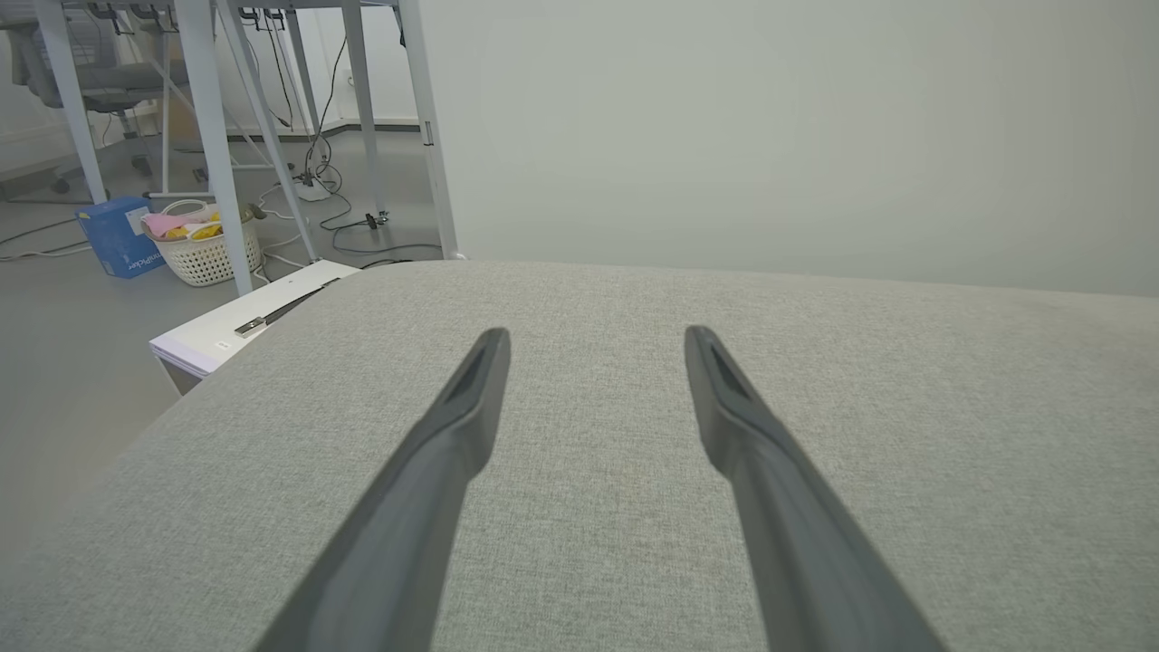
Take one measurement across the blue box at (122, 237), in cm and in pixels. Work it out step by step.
Real span ≈ 23.0 cm
Edge pixels: (110, 199), (135, 276)
Span in the image = √((135 - 110)² + (276 - 199)²) = 81 px
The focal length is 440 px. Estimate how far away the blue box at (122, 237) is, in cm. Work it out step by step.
Distance = focal length × real span / span in the image = 440 × 23.0 / 81 = 124.9 cm
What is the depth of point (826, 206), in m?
0.613
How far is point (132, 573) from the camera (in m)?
0.194
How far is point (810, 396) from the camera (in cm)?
28.0
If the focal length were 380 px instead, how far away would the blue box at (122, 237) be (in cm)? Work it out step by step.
Distance = focal length × real span / span in the image = 380 × 23.0 / 81 = 107.9 cm
